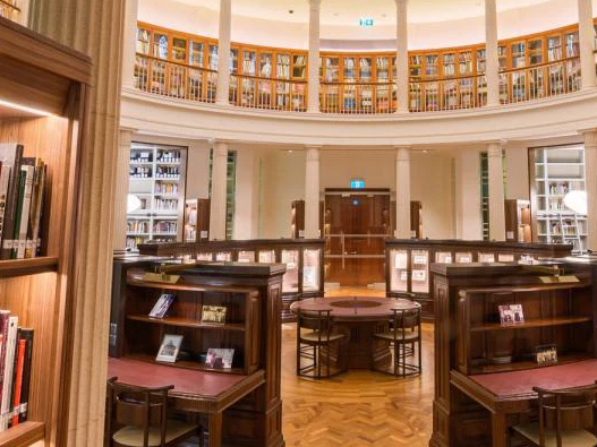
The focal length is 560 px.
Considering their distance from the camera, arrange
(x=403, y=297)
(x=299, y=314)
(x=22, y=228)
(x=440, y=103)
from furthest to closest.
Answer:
(x=440, y=103)
(x=403, y=297)
(x=299, y=314)
(x=22, y=228)

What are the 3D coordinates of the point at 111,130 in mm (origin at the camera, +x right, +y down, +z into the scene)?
(-879, -463, 2788)

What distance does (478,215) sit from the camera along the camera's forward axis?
14.8 metres

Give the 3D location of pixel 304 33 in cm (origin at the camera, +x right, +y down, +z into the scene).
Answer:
(22, -543, 1547)

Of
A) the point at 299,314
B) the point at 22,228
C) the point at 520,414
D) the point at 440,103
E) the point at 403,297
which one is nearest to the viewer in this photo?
the point at 22,228

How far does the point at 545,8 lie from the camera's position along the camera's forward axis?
13368 mm

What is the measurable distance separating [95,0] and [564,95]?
29.6 feet

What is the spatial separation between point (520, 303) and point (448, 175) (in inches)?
426

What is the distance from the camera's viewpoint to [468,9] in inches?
545

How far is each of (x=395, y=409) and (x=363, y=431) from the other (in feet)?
2.31

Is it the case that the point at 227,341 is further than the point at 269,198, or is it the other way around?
the point at 269,198

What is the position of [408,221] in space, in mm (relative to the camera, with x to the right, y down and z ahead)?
(2337, -90, 11584)

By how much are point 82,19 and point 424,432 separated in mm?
4473

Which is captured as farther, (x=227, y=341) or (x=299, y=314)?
(x=299, y=314)

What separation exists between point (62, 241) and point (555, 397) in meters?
3.16

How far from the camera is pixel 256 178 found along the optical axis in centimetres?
1566

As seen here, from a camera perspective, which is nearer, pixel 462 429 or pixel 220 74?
pixel 462 429

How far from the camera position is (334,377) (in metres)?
7.22

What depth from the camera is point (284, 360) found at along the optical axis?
813 centimetres

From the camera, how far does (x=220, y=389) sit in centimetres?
426

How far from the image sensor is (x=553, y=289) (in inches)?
197

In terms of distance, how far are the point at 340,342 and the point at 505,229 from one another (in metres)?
6.97

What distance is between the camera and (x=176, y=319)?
5235mm
